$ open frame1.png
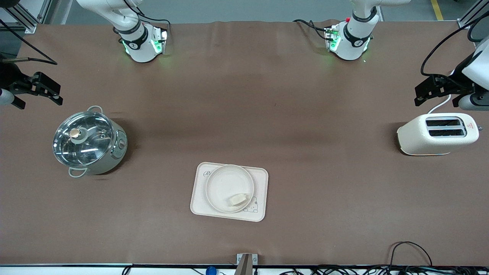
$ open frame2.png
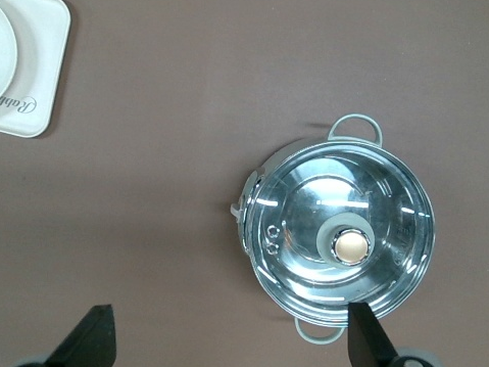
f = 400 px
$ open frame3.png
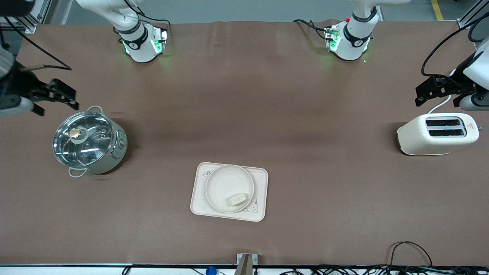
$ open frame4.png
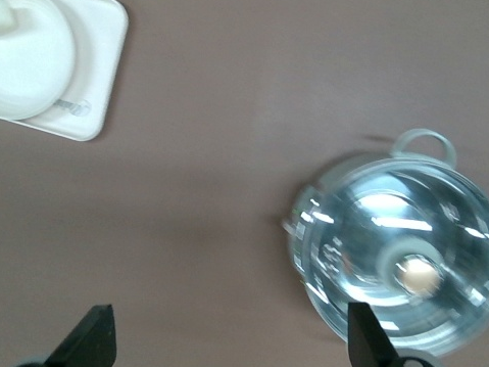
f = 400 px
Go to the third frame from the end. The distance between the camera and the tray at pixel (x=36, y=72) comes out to 60.9 centimetres.
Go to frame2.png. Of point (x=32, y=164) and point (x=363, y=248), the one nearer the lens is point (x=363, y=248).
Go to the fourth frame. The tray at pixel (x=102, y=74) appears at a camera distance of 60.1 centimetres.
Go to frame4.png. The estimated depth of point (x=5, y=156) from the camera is 63.2 centimetres.
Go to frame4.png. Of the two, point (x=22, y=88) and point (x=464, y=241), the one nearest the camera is point (x=464, y=241).
